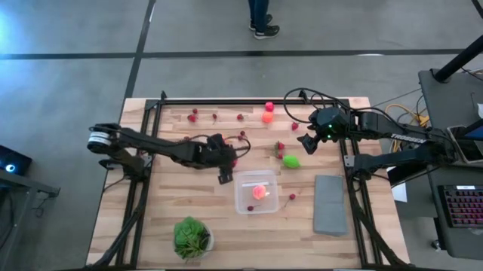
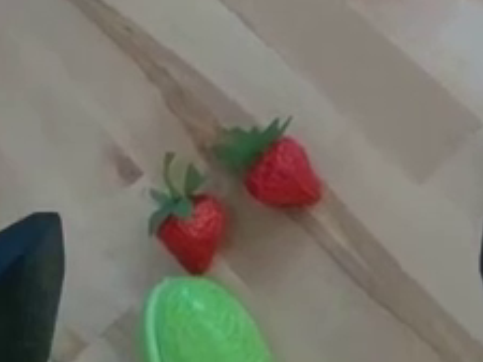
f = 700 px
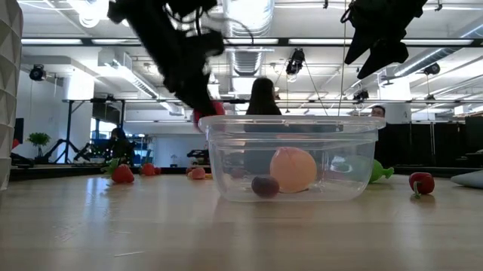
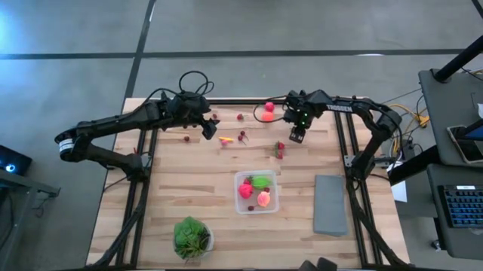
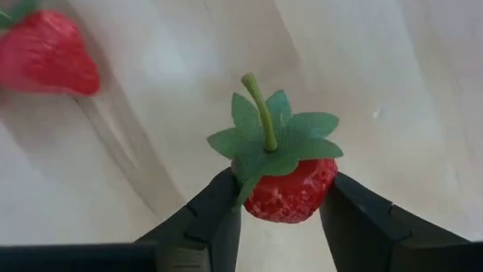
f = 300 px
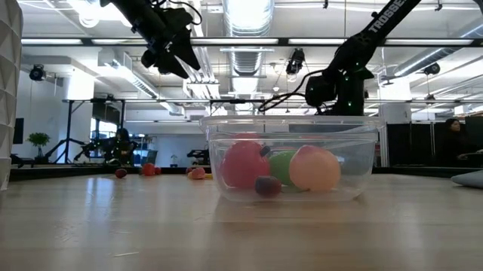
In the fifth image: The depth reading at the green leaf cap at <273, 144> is 8.9cm.
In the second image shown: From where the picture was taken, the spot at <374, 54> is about 33.9cm away.
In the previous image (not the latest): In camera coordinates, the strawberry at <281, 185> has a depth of 8.2cm.
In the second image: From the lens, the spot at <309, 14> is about 34.9cm away.
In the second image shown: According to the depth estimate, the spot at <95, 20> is 36.3cm from the camera.
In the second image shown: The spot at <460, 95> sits 32.9cm from the camera.
